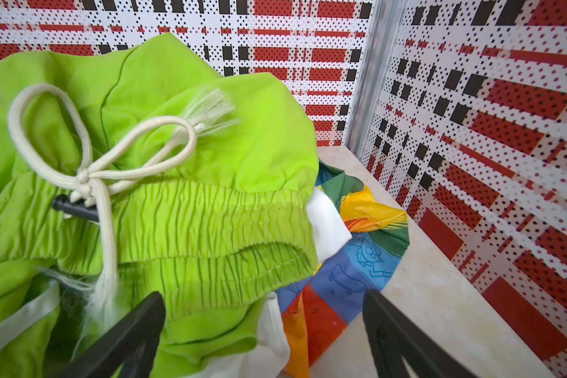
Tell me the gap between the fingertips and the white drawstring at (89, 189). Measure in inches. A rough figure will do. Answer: 4 in.
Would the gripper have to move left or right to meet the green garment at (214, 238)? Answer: Left, judging by the image.
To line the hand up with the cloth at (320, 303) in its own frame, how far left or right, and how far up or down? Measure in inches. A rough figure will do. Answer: You'd move 2 in to the right and 4 in down.
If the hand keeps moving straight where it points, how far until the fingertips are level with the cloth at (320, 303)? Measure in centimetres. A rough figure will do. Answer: 7 cm or so.
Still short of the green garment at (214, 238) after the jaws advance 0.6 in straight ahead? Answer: yes
